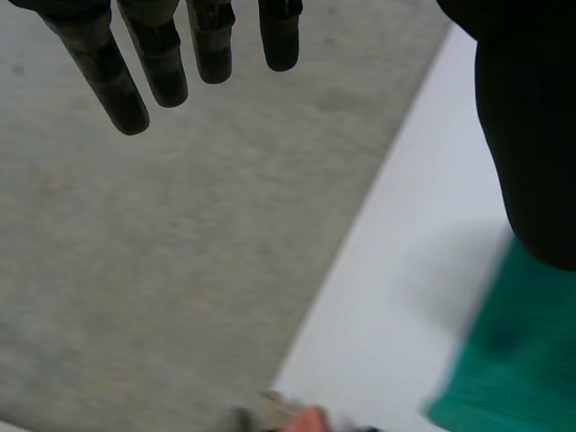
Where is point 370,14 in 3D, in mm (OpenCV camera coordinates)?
(118, -287, 588)

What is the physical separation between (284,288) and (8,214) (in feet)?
1.249

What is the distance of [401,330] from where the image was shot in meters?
0.341

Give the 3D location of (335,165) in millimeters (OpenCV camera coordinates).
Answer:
(68, -73, 598)

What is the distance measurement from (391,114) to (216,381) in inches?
18.38

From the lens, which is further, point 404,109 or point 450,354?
point 404,109

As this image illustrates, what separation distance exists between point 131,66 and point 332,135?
0.285 meters

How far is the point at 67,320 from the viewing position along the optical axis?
0.560 meters

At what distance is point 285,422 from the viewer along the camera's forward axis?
399mm

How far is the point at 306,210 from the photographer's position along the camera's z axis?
0.596 meters

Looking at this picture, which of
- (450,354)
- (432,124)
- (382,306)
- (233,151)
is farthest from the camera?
(233,151)

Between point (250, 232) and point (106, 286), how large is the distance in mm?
210

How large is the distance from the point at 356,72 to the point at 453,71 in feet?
0.450

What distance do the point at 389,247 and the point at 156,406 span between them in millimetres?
410

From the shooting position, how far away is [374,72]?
1.954 feet

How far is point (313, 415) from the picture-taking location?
29.4 centimetres

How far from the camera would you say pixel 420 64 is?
604 millimetres

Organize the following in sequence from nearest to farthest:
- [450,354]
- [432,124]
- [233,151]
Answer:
1. [450,354]
2. [432,124]
3. [233,151]

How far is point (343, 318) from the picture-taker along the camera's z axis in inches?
18.46

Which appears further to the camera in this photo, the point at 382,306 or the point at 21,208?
the point at 21,208

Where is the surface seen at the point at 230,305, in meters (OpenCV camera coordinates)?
(-0.083, 0.129, 0.590)

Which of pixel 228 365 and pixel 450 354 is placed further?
pixel 228 365

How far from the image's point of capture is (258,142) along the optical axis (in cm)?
57.9
